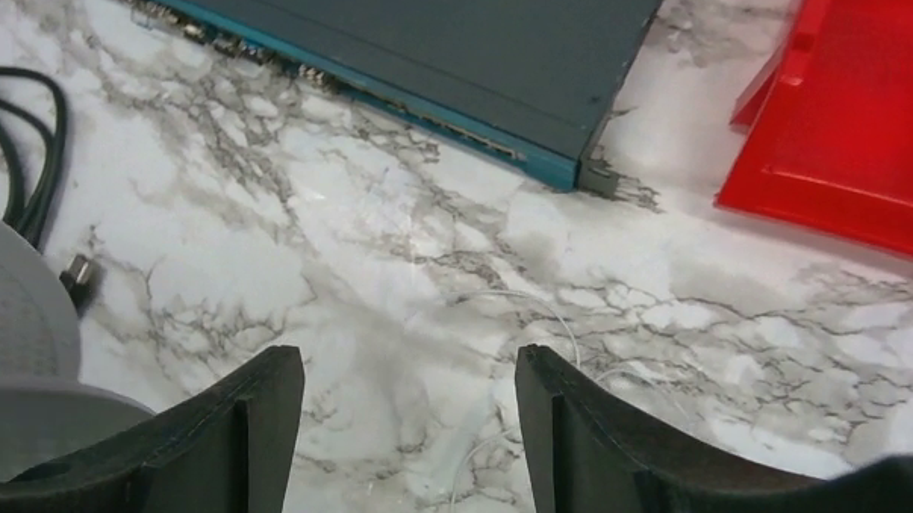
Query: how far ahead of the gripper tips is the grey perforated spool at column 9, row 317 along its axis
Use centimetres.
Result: 3cm
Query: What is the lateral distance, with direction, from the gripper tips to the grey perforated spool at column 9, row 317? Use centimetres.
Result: 12cm left
